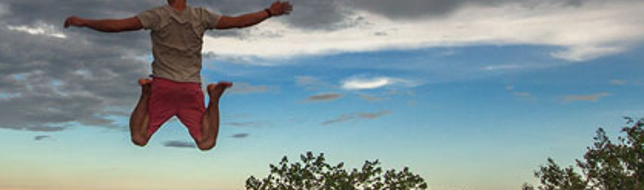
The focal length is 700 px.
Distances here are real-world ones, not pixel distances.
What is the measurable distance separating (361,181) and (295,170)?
299 cm

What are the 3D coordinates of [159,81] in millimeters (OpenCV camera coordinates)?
(-2084, -185, 8734)

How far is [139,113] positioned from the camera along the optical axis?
8985 millimetres

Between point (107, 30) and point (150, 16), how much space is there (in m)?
0.63

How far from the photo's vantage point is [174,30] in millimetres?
8483

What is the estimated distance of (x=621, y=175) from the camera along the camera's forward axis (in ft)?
93.8

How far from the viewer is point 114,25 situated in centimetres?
788

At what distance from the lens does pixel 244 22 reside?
881 cm

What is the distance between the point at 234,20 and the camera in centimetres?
887

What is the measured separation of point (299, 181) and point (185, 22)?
2510 cm

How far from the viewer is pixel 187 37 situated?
8619 millimetres

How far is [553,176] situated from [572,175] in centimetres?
75

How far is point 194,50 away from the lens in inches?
350

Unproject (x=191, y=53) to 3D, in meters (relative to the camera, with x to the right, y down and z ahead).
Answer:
(-1.69, -0.54, 8.88)

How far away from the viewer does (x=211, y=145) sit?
9.45m

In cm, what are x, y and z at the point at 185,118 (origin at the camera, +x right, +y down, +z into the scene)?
(-185, 31, 929)
